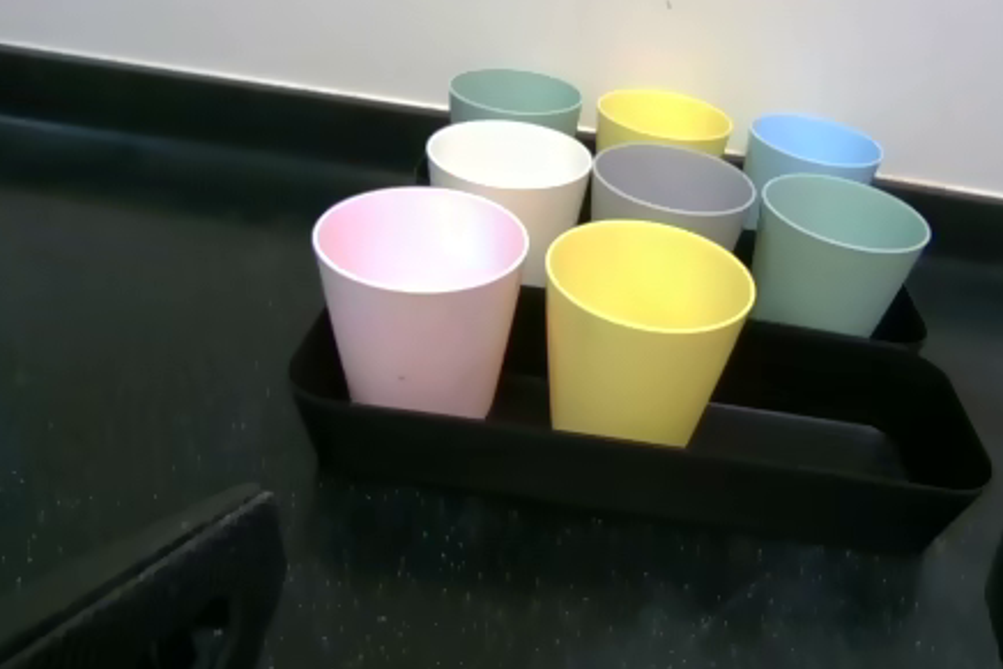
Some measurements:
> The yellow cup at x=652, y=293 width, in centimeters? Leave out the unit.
6.4
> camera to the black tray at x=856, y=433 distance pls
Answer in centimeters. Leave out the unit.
34.5
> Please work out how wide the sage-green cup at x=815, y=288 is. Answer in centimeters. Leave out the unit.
6.7
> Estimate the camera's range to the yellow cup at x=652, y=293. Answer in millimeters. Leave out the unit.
301
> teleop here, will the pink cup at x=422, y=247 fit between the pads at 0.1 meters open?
Yes
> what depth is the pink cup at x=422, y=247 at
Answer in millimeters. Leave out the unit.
301
